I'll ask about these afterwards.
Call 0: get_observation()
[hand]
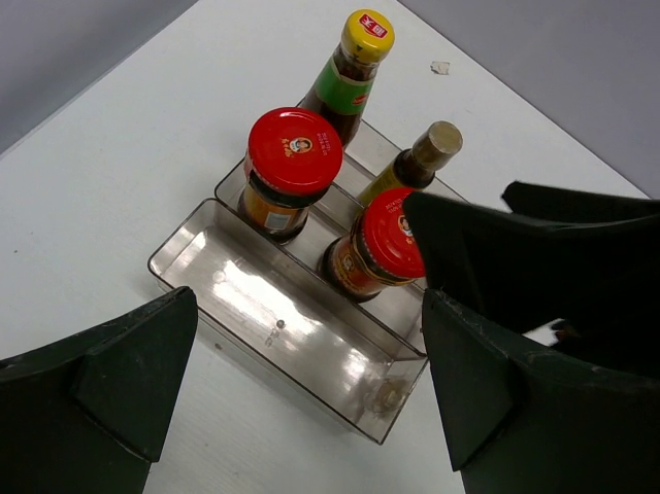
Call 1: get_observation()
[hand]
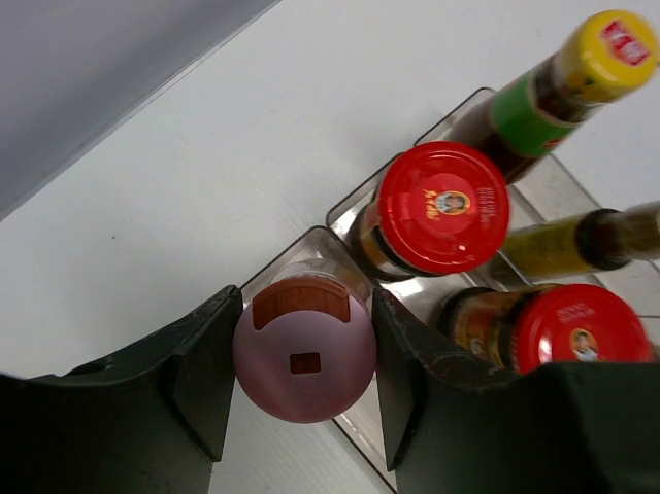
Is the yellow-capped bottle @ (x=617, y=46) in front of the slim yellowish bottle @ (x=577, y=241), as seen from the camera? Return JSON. {"result": true}
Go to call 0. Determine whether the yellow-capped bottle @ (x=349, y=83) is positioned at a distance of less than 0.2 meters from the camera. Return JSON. {"result": false}
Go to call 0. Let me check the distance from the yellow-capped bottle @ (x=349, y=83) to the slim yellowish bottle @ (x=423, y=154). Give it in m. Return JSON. {"result_m": 0.074}
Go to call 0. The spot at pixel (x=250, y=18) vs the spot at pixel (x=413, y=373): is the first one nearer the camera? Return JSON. {"result": false}
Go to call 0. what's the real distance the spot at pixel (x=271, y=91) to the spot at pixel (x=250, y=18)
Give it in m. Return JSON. {"result_m": 0.101}
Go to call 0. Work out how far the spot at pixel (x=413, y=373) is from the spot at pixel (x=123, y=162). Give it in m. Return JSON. {"result_m": 0.324}
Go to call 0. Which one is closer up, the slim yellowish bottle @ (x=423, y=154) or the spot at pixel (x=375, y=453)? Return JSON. {"result": "slim yellowish bottle @ (x=423, y=154)"}
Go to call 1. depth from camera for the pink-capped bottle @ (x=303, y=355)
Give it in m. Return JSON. {"result_m": 0.125}
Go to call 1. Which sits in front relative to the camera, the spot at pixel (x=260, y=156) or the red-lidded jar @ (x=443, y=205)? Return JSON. {"result": "red-lidded jar @ (x=443, y=205)"}
